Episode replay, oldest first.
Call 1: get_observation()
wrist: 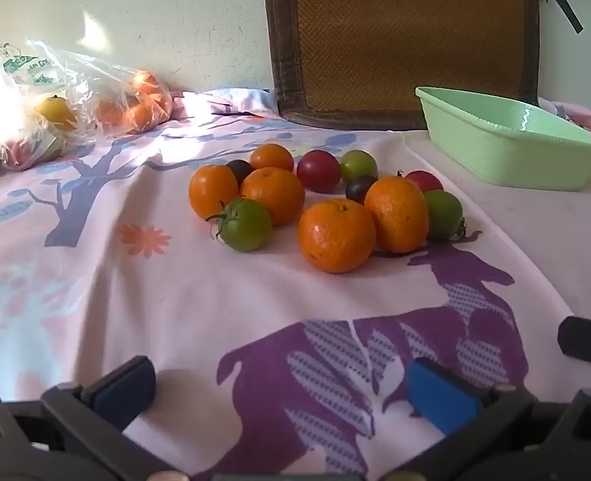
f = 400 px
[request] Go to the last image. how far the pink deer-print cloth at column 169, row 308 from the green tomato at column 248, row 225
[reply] 5.7 cm
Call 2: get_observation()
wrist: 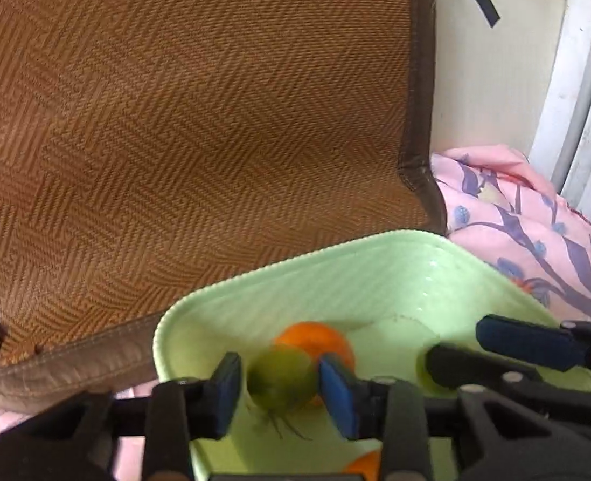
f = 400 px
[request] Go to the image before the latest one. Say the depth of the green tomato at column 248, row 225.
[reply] 20.0 cm
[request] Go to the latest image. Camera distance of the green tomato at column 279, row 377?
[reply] 14.0 cm
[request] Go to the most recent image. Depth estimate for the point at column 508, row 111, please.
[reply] 38.9 cm
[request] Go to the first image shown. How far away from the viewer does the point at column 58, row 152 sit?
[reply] 33.8 cm
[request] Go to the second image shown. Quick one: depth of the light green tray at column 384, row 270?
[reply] 21.7 cm
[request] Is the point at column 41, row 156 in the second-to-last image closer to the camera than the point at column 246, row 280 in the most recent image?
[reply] No
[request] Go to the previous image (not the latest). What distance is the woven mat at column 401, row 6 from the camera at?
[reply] 42.4 cm
